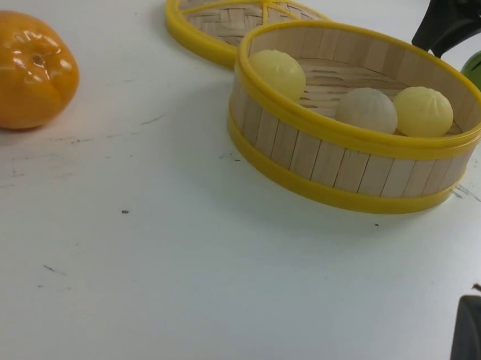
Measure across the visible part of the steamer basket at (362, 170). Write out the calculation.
True size ≈ 19.6 cm
Edge pixels: (234, 81), (470, 155)
Apparent size = √((470 - 234)² + (155 - 81)²) = 247 px
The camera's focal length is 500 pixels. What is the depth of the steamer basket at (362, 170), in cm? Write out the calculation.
Depth = focal length · true size / apparent size = 500 · 19.6 / 247 = 39.7 cm
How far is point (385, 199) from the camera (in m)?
0.385
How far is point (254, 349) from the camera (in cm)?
27.2
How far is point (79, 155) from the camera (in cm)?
36.1
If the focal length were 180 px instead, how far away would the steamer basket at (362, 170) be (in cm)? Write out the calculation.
Depth = focal length · true size / apparent size = 180 · 19.6 / 247 = 14.3 cm
